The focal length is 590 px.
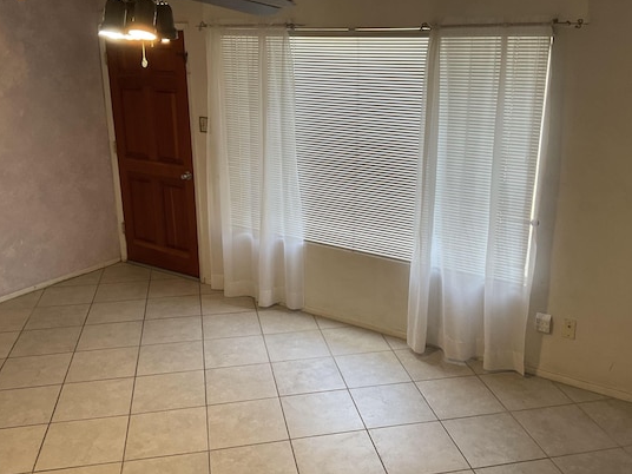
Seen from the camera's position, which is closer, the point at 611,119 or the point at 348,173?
the point at 611,119

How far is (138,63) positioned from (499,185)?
302 centimetres

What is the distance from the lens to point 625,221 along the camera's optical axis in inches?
116

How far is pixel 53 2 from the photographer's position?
4408mm

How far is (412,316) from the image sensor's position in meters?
3.64

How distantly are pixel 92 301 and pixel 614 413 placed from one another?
3598 mm

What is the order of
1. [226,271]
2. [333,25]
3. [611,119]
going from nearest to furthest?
[611,119]
[333,25]
[226,271]

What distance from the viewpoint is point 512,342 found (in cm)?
341

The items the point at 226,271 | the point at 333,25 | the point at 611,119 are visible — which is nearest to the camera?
the point at 611,119

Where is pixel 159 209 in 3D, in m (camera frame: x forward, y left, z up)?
(4.96, 1.31, 0.23)

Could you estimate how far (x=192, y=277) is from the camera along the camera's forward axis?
16.1 ft

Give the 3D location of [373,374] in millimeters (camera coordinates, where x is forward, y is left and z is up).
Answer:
(3464, -339, -811)

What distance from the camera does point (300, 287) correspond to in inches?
166

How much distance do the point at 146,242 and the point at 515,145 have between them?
3331mm

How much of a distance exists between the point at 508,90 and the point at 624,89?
546 millimetres

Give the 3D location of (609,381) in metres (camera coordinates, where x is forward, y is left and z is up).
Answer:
(3.21, -1.62, -0.80)

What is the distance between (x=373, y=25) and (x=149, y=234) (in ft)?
9.01

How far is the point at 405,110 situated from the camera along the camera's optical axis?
3.47 meters

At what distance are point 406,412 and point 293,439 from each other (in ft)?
2.07

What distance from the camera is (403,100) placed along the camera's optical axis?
3458 mm

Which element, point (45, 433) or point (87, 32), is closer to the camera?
point (45, 433)

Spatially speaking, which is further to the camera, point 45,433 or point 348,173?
point 348,173

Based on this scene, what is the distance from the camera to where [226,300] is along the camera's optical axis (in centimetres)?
449
